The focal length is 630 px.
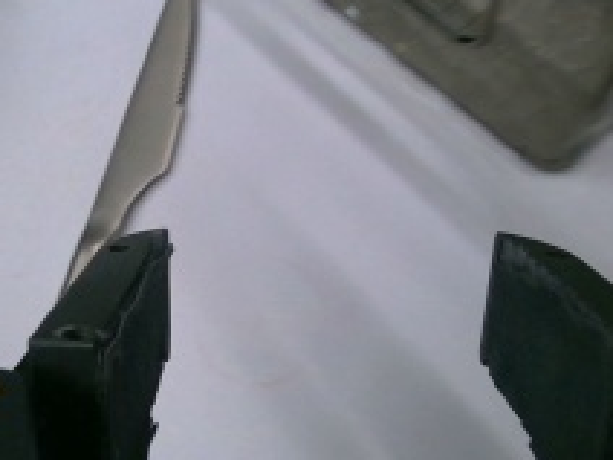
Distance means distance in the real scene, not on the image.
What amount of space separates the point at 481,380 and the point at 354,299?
0.134 feet

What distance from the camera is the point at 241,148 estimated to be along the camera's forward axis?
0.689 ft

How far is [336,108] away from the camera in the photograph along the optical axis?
0.701 feet

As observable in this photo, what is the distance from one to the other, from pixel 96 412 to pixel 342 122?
0.517 feet

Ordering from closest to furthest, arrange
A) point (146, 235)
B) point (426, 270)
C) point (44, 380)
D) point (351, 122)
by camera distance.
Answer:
point (44, 380) < point (146, 235) < point (426, 270) < point (351, 122)

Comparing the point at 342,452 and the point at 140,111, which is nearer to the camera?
the point at 342,452

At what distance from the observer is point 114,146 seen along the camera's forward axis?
21.3cm

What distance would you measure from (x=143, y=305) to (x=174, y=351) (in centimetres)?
10.4

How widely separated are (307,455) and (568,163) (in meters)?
0.12

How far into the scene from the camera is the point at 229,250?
7.65 inches

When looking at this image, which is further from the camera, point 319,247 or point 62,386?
point 319,247

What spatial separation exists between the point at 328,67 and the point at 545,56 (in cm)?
7.9

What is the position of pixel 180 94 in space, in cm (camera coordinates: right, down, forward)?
(-4.5, -4.8, 22.0)

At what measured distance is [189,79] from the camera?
0.737 ft

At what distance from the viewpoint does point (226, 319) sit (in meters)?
0.18

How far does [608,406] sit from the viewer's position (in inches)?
2.86

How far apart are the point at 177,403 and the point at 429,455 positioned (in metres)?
0.07

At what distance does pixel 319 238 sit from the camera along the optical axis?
0.19 m

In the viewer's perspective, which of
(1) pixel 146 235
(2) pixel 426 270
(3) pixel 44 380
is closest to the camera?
(3) pixel 44 380

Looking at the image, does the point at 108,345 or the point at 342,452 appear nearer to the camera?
the point at 108,345

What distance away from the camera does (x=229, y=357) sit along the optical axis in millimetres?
180

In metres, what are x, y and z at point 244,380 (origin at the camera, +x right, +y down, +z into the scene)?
(-0.018, 0.042, 0.177)

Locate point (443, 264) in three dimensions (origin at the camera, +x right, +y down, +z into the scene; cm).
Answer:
(4.0, 1.0, 18.7)
